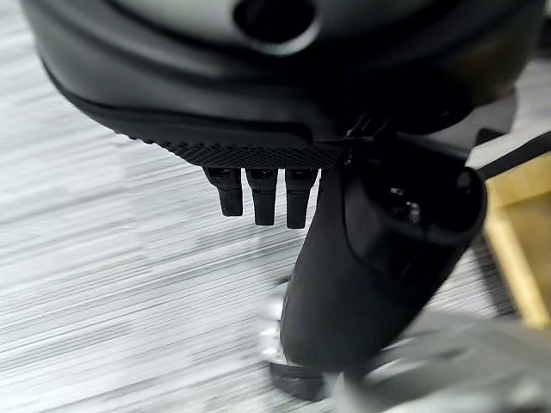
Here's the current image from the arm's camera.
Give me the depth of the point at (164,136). 6.4 cm
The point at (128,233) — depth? 56.4 cm
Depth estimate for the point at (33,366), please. 52.5 cm
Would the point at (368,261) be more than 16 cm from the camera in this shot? Nope
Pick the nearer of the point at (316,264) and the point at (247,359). The point at (316,264)
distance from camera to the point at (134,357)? 53.3 cm
